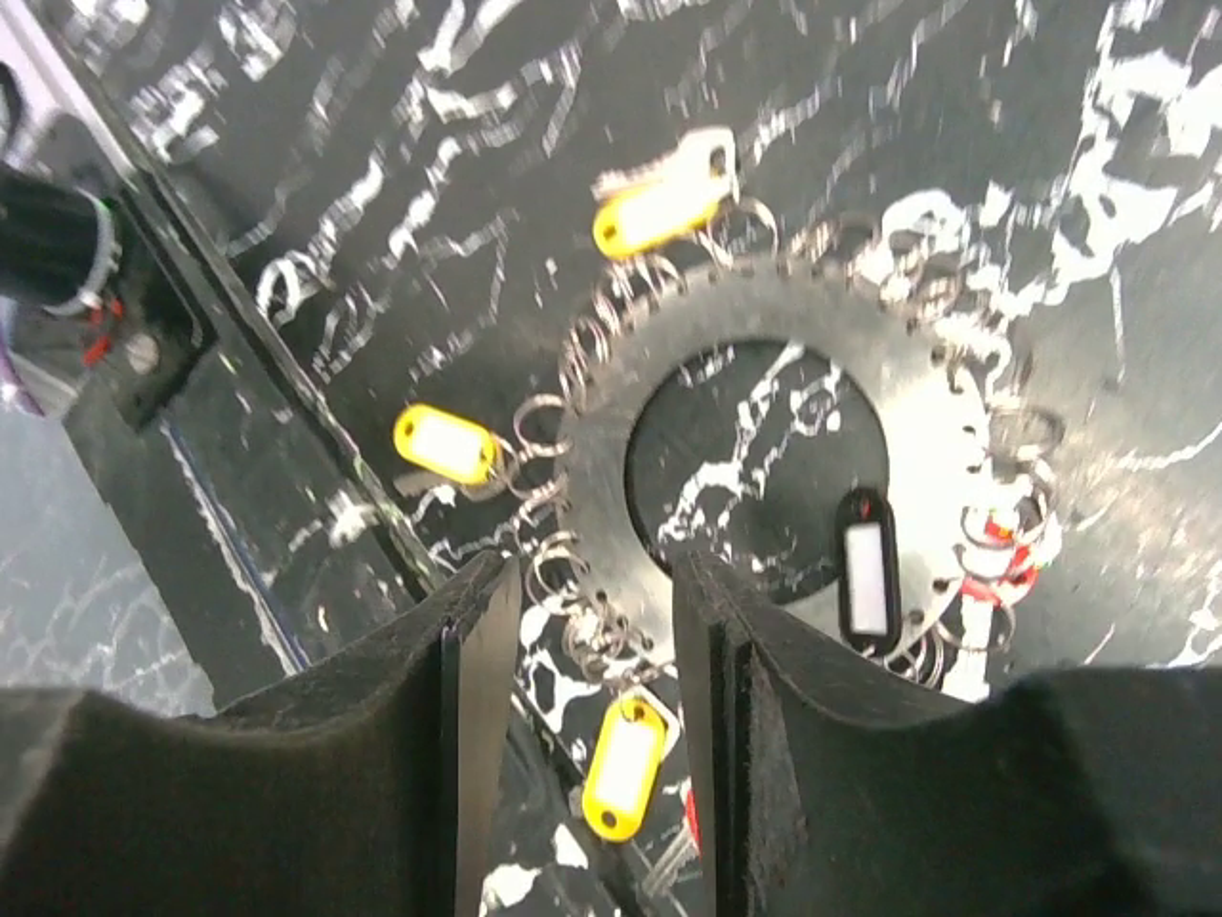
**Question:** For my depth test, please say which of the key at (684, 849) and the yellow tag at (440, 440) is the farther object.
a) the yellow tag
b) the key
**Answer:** a

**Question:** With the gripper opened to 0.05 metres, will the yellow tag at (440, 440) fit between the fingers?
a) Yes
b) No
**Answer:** a

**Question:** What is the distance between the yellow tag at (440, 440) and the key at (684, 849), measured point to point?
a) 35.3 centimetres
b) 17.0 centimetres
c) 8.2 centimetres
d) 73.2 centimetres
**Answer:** b

